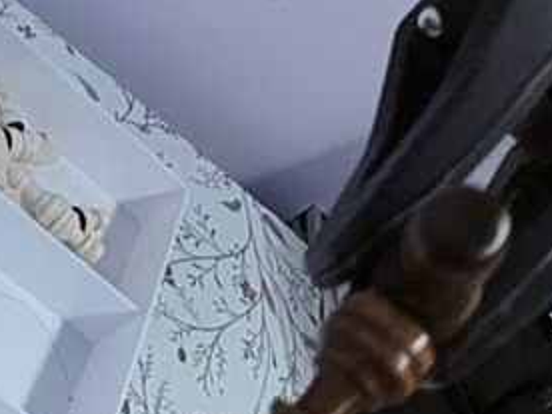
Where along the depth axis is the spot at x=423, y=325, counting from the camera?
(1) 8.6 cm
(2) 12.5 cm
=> 1
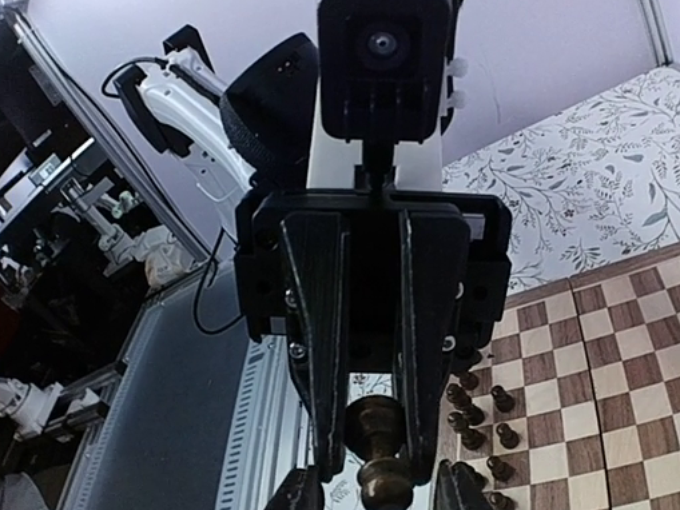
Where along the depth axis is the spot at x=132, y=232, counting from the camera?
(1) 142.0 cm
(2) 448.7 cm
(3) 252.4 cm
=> 1
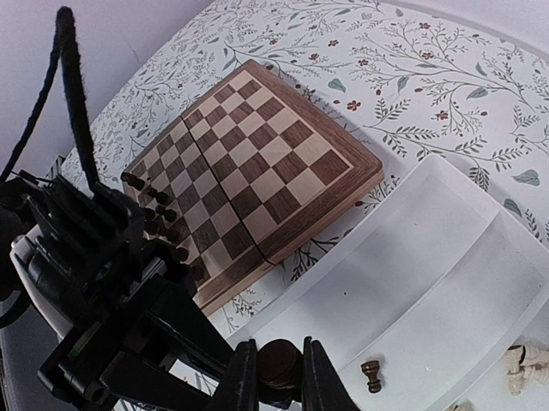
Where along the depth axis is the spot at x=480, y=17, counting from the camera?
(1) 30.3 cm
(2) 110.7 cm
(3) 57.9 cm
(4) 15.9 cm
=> 1
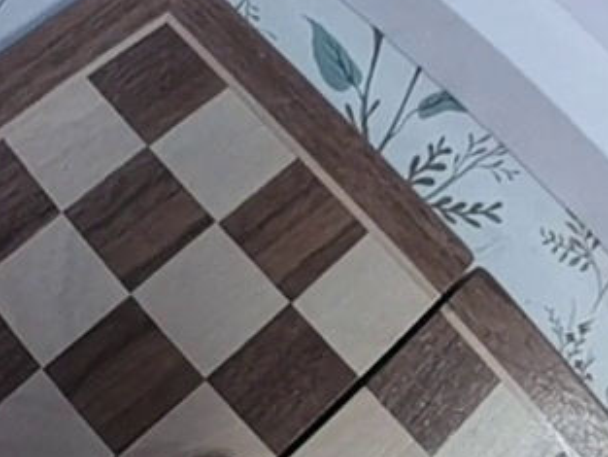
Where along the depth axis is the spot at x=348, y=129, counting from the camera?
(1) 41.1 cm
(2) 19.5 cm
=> 2
